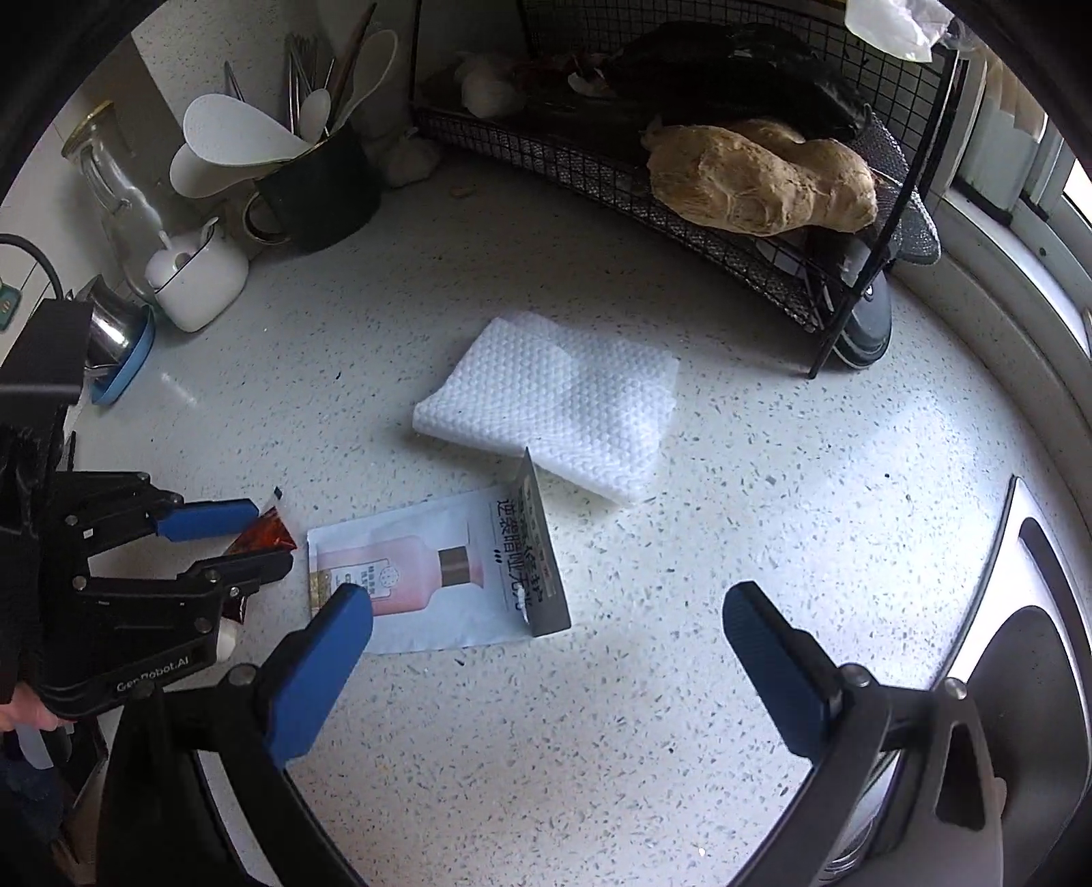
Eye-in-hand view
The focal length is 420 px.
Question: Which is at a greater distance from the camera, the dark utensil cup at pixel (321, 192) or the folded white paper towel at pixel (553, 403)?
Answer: the dark utensil cup

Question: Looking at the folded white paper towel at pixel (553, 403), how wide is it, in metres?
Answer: 0.091 metres

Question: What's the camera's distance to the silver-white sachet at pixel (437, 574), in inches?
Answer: 6.0 inches

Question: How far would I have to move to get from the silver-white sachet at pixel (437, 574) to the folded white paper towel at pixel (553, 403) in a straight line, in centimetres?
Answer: 8.1 centimetres

